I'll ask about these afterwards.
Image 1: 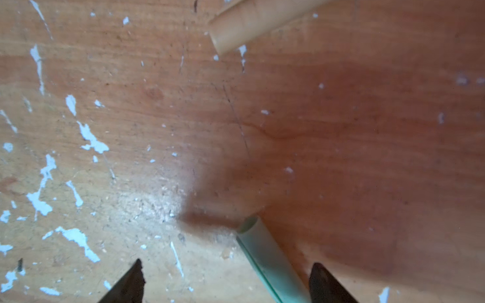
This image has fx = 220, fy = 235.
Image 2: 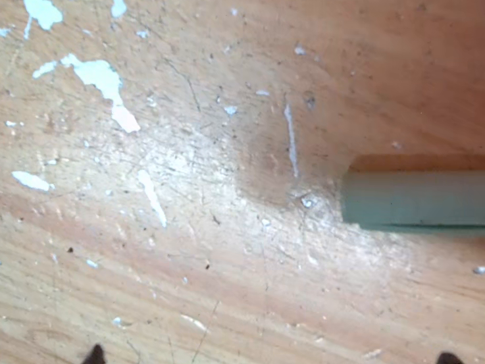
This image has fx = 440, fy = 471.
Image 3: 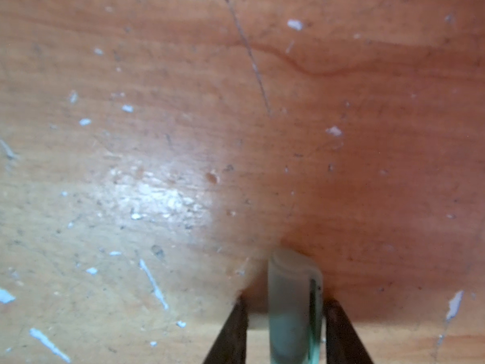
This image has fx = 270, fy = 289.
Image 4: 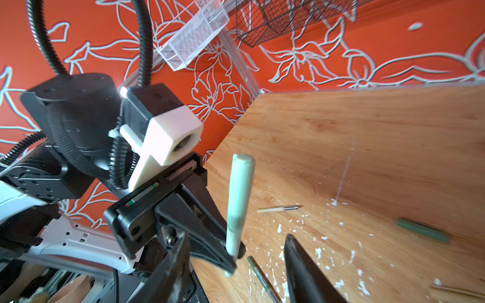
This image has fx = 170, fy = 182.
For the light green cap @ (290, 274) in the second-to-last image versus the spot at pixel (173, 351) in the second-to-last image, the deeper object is the spot at pixel (173, 351) in the second-to-last image.
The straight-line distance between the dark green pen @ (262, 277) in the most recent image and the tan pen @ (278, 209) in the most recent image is 15 centimetres.
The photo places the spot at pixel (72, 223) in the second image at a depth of 16 centimetres.
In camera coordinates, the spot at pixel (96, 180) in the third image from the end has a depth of 15 centimetres.
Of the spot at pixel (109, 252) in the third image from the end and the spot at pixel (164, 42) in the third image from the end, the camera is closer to the spot at pixel (164, 42) in the third image from the end.
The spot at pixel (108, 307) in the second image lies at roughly 17 centimetres from the camera.
